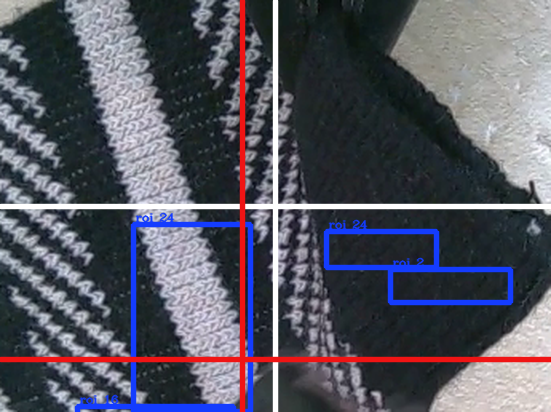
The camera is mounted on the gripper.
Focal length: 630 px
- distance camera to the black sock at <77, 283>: 10.8cm
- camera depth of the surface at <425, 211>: 7.2cm
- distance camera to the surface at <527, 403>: 9.6cm
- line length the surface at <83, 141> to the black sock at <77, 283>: 2.4cm
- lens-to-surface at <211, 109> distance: 10.5cm
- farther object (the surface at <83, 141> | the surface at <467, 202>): The surface at <83, 141>
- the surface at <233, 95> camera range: 10.5cm
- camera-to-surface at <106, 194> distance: 10.8cm
